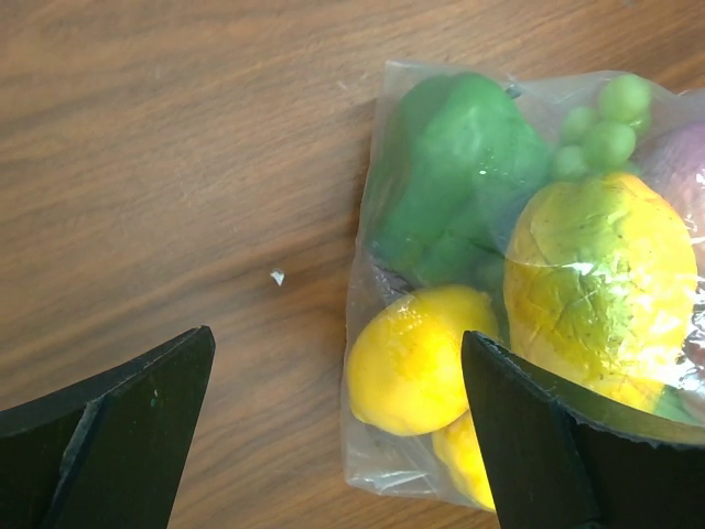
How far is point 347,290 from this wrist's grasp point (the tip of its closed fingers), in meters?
0.099

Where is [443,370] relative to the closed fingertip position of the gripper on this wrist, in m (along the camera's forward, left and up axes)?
(0.033, -0.043, -0.019)

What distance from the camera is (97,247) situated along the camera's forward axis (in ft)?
0.735

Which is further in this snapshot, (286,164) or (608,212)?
(286,164)

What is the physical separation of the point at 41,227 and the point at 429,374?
0.208 metres

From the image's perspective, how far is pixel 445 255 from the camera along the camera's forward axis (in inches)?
7.33

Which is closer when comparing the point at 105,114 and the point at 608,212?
the point at 608,212

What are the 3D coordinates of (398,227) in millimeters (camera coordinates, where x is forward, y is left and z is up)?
(187, -17, 18)

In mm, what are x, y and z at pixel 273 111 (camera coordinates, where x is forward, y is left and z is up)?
(227, 46, 83)

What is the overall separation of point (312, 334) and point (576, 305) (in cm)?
14.7

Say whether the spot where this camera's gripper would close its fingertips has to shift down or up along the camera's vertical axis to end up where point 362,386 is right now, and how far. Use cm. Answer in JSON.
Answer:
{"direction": "down", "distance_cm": 3.0}

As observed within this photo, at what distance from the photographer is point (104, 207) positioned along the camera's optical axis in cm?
22.2

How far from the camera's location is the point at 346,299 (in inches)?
9.72

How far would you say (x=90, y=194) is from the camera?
0.722 ft

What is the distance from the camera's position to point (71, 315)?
227 mm

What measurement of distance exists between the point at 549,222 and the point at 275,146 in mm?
144

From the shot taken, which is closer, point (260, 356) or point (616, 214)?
point (616, 214)

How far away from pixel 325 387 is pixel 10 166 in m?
0.201

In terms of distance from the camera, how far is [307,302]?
0.801 feet

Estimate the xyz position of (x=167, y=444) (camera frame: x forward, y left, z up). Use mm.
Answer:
(113, 51, -47)

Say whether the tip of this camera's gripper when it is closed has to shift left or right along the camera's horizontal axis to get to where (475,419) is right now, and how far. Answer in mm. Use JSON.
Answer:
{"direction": "right", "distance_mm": 44}

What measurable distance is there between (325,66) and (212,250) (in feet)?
0.380

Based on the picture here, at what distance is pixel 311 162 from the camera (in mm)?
233

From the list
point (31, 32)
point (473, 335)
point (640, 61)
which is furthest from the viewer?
point (640, 61)

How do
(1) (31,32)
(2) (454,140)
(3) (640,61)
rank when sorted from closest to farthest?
(2) (454,140), (1) (31,32), (3) (640,61)

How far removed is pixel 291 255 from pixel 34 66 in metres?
0.155

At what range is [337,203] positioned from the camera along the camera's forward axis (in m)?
0.238
